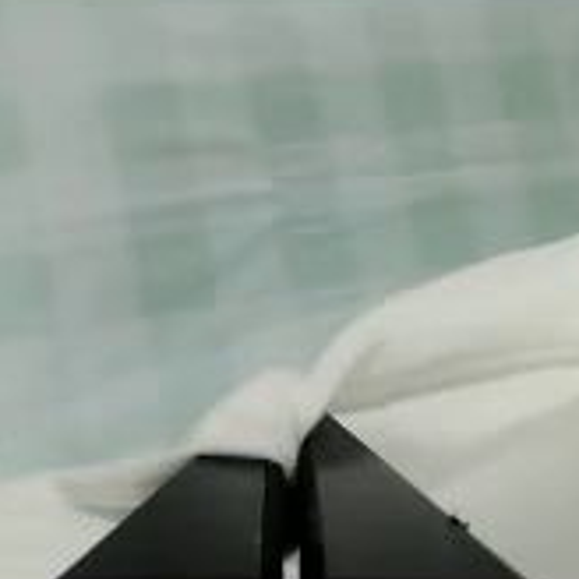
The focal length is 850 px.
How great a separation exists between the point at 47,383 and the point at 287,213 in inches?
5.80

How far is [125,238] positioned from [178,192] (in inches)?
1.42

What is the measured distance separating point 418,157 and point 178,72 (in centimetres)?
13.9

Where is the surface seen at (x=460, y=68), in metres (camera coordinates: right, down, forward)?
(0.099, -0.128, 0.492)

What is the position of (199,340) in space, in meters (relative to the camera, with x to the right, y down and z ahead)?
(-0.044, 0.025, 0.416)

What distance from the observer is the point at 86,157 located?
41.3 cm

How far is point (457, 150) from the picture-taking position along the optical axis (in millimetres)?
482

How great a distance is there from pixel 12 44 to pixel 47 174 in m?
0.066

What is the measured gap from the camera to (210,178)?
432 mm

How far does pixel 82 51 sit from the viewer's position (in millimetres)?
420

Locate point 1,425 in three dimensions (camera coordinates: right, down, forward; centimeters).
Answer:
(-12.9, 6.1, 38.0)

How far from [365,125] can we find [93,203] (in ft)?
0.506

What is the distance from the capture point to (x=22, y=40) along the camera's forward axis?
412 mm

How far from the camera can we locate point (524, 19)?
51.2cm

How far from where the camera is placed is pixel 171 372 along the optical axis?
0.409 metres

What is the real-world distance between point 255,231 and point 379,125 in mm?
96

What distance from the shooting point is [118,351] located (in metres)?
0.403

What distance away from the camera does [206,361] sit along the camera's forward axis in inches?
16.37
